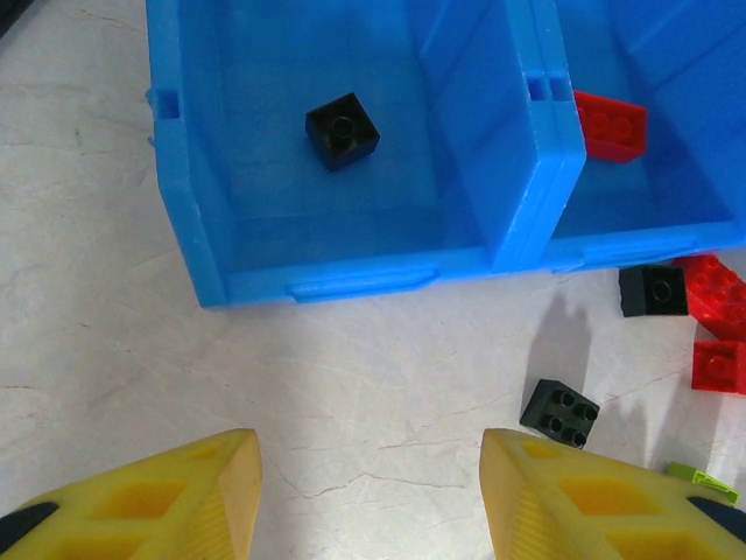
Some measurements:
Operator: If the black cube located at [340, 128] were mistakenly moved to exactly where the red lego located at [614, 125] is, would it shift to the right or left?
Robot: right
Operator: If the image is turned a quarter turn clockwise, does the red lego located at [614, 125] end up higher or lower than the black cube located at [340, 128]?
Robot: lower
